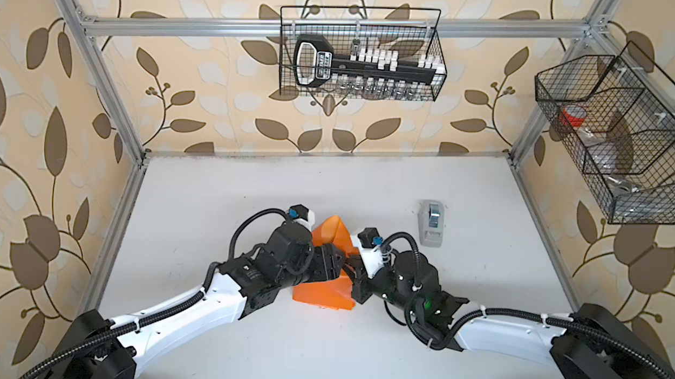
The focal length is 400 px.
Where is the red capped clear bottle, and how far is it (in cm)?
(575, 118), 89.8 cm
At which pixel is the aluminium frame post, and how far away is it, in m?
(138, 150), 1.241 m
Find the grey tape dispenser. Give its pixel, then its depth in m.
(431, 212), 1.019 m
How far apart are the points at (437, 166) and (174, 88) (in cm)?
81.1
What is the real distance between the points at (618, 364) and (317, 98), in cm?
86.3
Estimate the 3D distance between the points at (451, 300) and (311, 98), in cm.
66.2
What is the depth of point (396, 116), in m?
1.158
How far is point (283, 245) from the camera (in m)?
0.619
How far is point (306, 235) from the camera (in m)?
0.672
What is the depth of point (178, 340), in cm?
49.2
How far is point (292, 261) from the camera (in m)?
0.643
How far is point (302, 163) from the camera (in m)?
1.222
